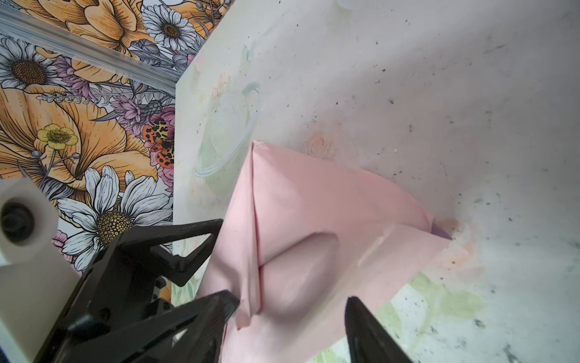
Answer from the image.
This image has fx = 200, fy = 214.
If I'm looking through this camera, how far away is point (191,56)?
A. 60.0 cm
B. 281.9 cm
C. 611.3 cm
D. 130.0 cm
A
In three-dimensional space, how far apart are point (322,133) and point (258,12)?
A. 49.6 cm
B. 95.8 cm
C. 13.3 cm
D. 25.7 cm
D
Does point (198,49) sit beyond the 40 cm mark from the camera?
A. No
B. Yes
B
